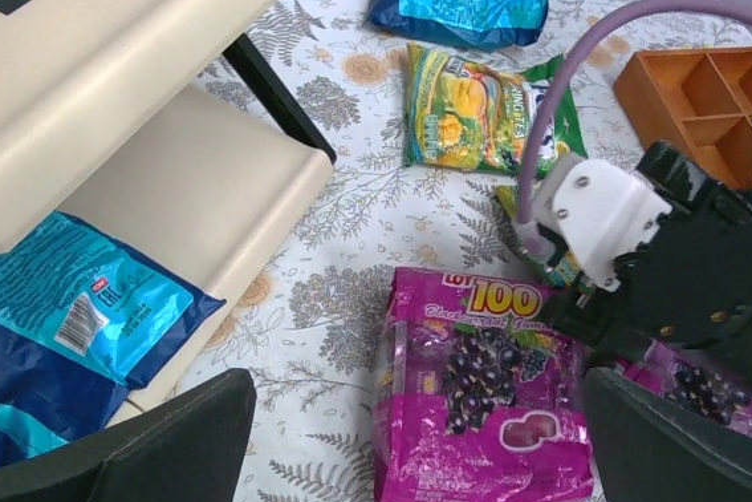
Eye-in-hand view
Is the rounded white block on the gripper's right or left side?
Right, I think.
